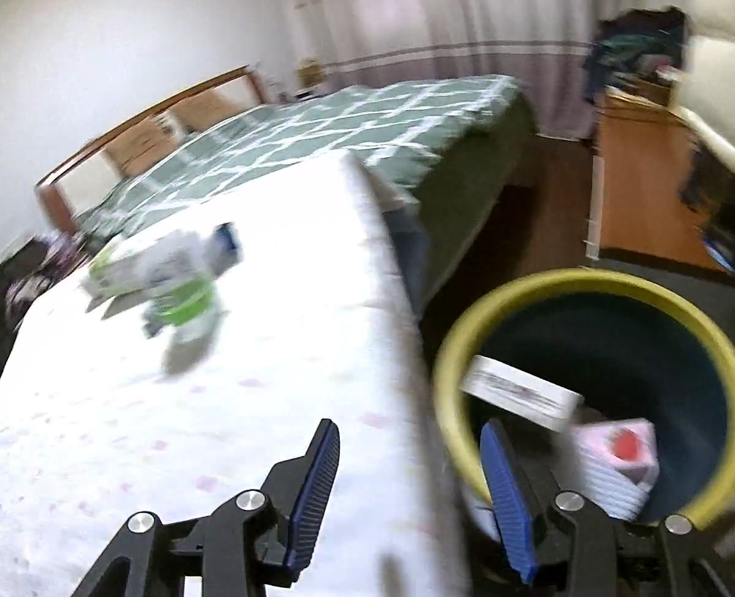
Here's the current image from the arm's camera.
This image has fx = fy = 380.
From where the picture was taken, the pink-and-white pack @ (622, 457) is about 262mm away.
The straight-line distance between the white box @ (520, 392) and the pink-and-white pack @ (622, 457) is 152mm.
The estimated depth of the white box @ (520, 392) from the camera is 231mm.
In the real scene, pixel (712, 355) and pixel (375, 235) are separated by 301mm, point to point.
